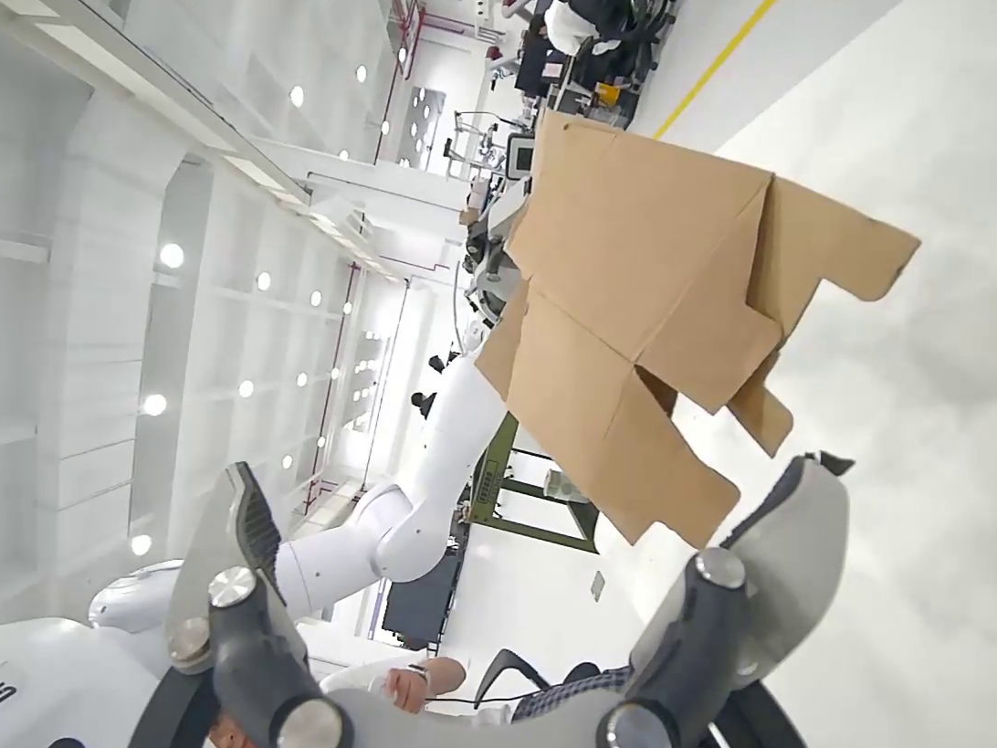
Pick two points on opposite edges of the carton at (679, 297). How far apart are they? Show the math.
Physical size ~ 15.1 cm
Edge pixels: (590, 499), (739, 163)
Apparent size = sqrt((739 - 590)**2 + (499 - 163)**2) = 368 px
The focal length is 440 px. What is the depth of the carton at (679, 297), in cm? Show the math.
Depth = focal length * physical size / apparent size = 440 * 15.1 / 368 = 18.1 cm
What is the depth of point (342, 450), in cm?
677.0
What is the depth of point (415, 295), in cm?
650.3
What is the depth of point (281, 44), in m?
4.460
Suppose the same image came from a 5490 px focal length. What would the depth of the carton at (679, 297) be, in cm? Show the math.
Depth = focal length * physical size / apparent size = 5490 * 15.1 / 368 = 225.3 cm
